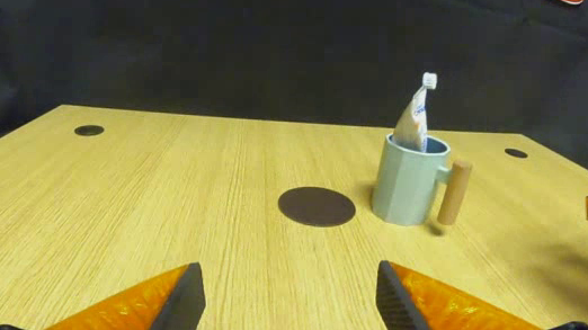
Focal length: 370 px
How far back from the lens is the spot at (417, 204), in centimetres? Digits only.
36.8
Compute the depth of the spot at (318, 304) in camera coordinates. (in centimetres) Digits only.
26.5
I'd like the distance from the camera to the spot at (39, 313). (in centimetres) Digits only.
19.6
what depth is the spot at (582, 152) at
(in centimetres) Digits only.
74.0
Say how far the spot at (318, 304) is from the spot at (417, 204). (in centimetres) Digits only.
17.0
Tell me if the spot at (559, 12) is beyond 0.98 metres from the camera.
No.
